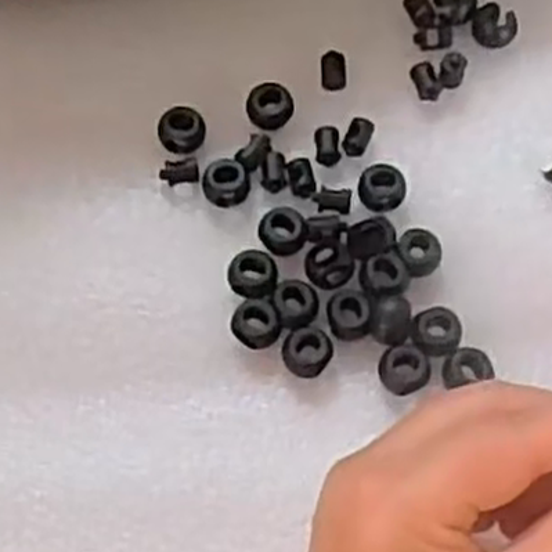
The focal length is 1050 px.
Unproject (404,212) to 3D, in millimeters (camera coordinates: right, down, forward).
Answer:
(48, -24, 398)

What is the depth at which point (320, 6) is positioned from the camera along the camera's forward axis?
42.9 centimetres

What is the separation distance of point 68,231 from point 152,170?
40mm

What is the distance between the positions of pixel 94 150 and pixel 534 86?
0.17 meters

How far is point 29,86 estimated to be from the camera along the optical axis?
1.355 feet

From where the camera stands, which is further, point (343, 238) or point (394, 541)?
point (343, 238)

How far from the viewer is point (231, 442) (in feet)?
1.19

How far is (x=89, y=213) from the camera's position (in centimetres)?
39.6

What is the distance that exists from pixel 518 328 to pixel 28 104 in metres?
0.20

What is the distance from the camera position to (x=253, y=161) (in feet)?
1.31

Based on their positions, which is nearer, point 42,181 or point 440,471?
point 440,471

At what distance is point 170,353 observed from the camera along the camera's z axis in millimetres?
377

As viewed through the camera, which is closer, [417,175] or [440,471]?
[440,471]

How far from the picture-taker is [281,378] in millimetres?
373

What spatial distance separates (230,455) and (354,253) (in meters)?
0.09

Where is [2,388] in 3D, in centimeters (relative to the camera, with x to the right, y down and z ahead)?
(-9.7, 4.0, 36.7)

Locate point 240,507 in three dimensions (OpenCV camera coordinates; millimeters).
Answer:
(-12, 79, 354)

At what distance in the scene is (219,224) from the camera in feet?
1.30

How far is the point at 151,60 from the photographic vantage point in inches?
16.49

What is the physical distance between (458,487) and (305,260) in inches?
4.95

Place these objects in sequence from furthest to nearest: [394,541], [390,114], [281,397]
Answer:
[390,114] → [281,397] → [394,541]

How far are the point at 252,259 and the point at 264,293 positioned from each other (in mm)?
14

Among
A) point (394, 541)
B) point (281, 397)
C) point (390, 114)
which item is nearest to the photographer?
point (394, 541)
